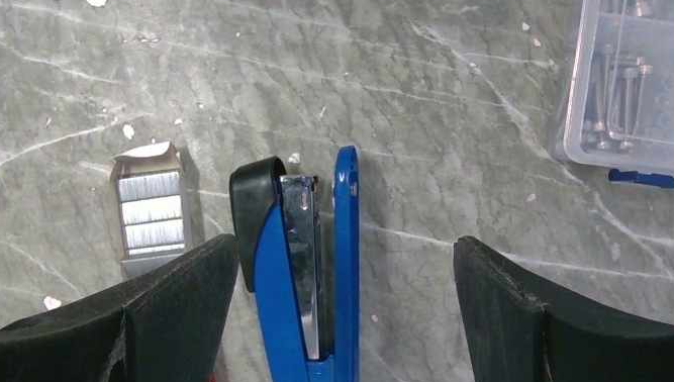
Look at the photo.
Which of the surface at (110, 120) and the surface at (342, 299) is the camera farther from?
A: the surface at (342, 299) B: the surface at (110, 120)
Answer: B: the surface at (110, 120)
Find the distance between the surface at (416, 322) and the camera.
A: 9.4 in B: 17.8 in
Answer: A: 9.4 in
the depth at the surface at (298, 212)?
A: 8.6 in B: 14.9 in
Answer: A: 8.6 in
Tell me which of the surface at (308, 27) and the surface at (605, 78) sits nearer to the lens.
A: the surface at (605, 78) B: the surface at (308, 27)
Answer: A: the surface at (605, 78)
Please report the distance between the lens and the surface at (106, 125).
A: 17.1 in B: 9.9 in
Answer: B: 9.9 in
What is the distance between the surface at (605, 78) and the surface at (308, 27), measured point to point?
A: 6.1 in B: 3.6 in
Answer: A: 6.1 in
